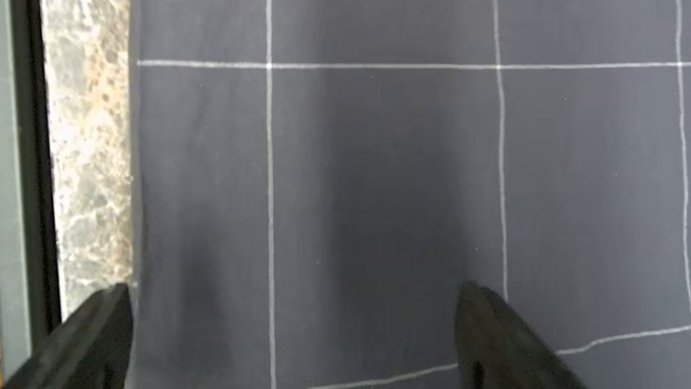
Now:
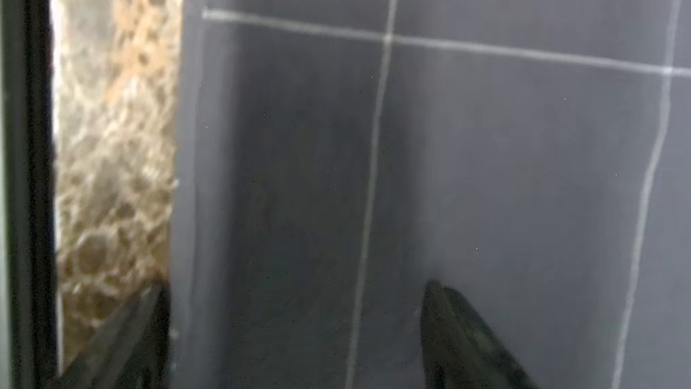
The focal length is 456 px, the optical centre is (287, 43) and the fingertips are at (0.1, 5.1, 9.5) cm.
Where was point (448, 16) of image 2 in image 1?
[314, 47]
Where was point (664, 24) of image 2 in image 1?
[488, 33]
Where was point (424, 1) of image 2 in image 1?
[293, 39]
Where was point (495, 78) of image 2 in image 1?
[360, 83]
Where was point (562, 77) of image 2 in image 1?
[412, 76]
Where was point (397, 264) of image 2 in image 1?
[297, 225]
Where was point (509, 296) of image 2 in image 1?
[393, 246]
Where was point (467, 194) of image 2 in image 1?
[346, 170]
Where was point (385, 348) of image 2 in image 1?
[296, 291]
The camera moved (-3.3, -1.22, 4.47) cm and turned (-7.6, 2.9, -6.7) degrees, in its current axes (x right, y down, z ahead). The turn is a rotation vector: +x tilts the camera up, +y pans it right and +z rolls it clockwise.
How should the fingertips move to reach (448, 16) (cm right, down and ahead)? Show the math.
Match in image 1: (314, 47)
Lens distortion: small
With the camera's turn undone = (314, 47) rotated by (7.6, -2.9, 6.7) degrees = (294, -12)
Parallax in x = 294 - 448 = -154 px
Pixels from centre = 294 - 287 = 7 px
Depth = (focal length * move right - pixels from centre * move ahead) / parallax = (456 * (-3.3) - 7 * 4.47) / (-154) = (-1504.8 - 31.29) / (-154) = -1536.09 / (-154) = 10.0 cm
Right of the camera = (x - centre x) * depth / focal length = (448 - 287) * 10.0 / 456 = 3.5 cm
Down from the camera = (y - centre y) * depth / focal length = (16 - 43) * 10.0 / 456 = -0.6 cm
From the fingertips = (right, down, depth) - fingertips = (3.5, -0.6, 10.0) - (0.1, 5.1, 9.5) = (3.4, -5.7, 0.5) cm
Between the fingers? no
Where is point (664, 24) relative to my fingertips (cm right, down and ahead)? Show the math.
Match in image 1: (488, 33)
Lens distortion: small
With the camera's turn undone = (488, 33) rotated by (7.6, -2.9, 6.7) degrees = (466, -5)
Parallax in x = 466 - 664 = -198 px
Pixels from centre = 466 - 287 = 179 px
Depth = (focal length * move right - pixels from centre * move ahead) / parallax = (456 * (-3.3) - 179 * 4.47) / (-198) = (-1504.8 - 800.13) / (-198) = -2304.93 / (-198) = 11.6 cm
Right of the camera = (x - centre x) * depth / focal length = (664 - 287) * 11.6 / 456 = 9.6 cm
Down from the camera = (y - centre y) * depth / focal length = (24 - 43) * 11.6 / 456 = -0.5 cm
From the fingertips = (right, down, depth) - fingertips = (9.6, -0.5, 11.6) - (0.1, 5.1, 9.5) = (9.5, -5.6, 2.1) cm
Between the fingers? no
